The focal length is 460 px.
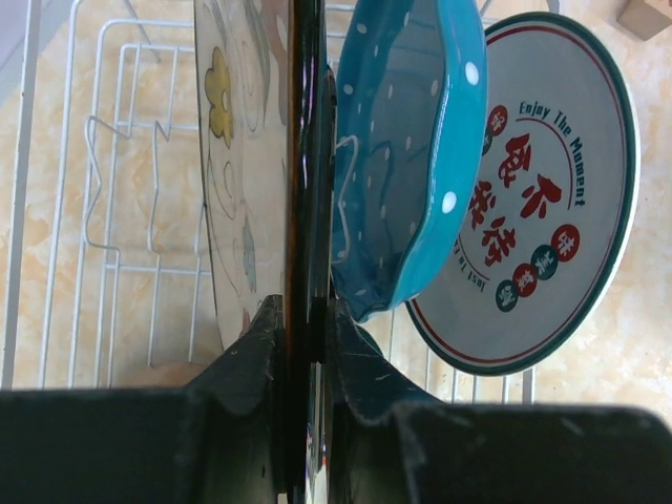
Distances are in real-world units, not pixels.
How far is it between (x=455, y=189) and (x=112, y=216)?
0.954ft

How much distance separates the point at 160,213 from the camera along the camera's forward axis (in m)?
0.360

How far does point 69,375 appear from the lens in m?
0.338

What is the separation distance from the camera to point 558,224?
0.234 meters

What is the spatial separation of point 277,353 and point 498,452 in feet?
0.231

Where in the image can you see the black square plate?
[305, 158]

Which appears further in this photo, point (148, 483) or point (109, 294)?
point (109, 294)

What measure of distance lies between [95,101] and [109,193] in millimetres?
77

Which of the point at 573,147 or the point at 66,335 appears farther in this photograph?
the point at 66,335

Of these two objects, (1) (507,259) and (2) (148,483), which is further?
(1) (507,259)

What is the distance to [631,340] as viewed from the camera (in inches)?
15.28

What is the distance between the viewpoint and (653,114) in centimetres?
39.5

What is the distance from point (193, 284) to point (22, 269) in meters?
0.140

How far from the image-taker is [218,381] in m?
0.079

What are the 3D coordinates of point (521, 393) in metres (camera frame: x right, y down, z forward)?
(0.150, 0.115, 0.379)

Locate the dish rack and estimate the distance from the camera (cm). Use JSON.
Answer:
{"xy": [116, 210], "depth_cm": 35.7}

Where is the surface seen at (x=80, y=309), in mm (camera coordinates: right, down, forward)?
(-207, 46, 353)

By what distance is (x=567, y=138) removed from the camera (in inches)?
9.08

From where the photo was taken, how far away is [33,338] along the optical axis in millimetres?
349

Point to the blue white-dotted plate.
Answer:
(410, 137)
